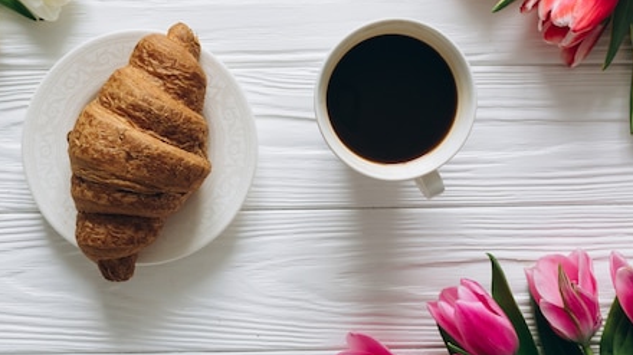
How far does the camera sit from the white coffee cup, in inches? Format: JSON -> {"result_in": 27.6}
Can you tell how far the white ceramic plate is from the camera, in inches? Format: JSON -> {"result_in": 28.6}
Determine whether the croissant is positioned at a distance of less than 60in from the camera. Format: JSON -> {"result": true}
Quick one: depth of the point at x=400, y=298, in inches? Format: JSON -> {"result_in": 30.0}
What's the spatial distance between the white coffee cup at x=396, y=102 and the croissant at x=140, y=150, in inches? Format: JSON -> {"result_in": 5.8}
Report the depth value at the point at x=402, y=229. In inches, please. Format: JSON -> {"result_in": 29.9}
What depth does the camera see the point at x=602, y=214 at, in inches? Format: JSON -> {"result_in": 30.0}
